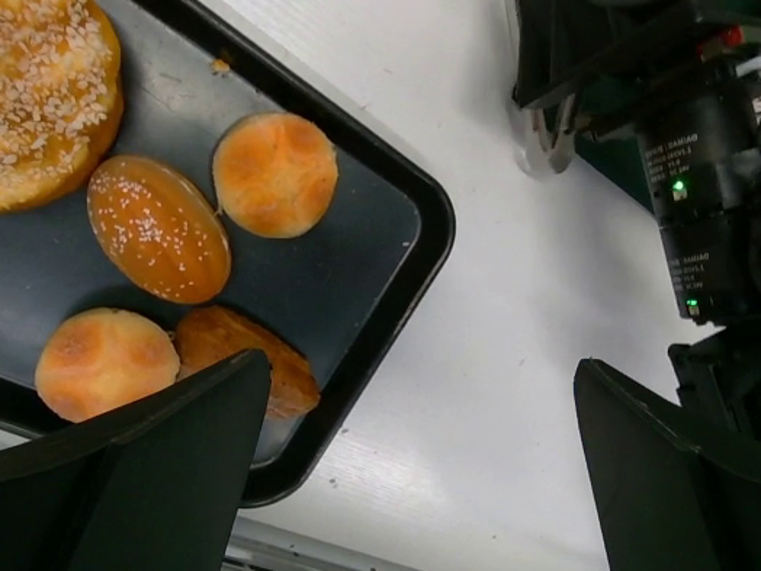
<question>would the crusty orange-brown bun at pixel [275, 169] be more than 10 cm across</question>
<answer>no</answer>
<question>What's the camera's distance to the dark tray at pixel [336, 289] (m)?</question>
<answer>Estimated at 0.367 m.</answer>
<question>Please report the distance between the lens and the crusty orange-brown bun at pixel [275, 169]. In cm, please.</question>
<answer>I'd say 29.9 cm.</answer>
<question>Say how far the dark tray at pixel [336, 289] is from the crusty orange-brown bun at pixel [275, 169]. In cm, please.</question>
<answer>Just about 9.4 cm.</answer>
